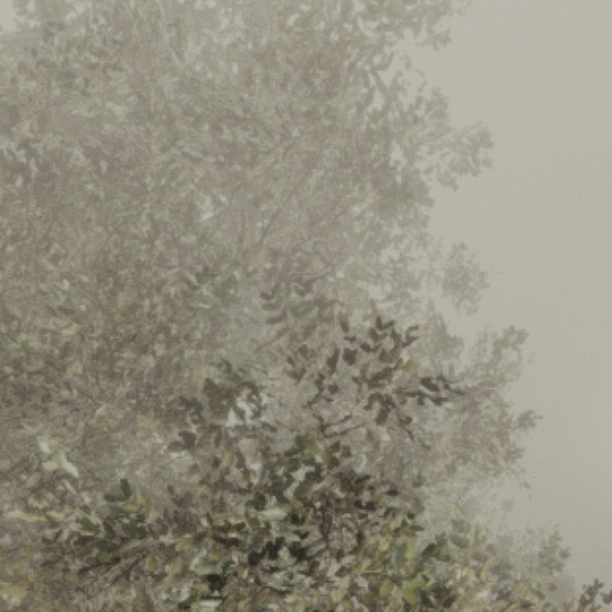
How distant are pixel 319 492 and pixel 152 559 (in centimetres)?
140

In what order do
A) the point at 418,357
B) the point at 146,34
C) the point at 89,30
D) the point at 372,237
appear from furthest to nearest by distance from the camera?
the point at 418,357 → the point at 372,237 → the point at 146,34 → the point at 89,30

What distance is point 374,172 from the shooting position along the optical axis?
9159 mm

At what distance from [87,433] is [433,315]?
6.60 m

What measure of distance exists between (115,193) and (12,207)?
1.22 meters

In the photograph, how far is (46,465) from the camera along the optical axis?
526 centimetres

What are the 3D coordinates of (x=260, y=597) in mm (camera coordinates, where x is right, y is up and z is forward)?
(-369, -2509, 5247)

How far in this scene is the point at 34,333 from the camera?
7976 mm

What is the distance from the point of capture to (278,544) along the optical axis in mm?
4809

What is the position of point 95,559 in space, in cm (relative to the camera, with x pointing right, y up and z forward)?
(-150, -188, 472)

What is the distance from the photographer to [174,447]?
20.6ft

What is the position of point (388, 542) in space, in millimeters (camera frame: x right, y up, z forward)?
(639, -1808, 4565)

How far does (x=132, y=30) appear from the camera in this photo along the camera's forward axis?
8.55 metres

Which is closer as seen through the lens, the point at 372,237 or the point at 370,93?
the point at 370,93

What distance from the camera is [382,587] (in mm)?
4459

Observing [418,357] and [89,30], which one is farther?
[418,357]

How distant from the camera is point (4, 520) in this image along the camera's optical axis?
1019cm

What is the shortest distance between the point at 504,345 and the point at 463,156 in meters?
3.65

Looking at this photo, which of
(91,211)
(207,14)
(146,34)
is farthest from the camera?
(207,14)

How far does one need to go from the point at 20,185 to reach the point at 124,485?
368 cm

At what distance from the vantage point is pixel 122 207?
8.04 metres

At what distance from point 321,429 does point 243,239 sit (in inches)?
115
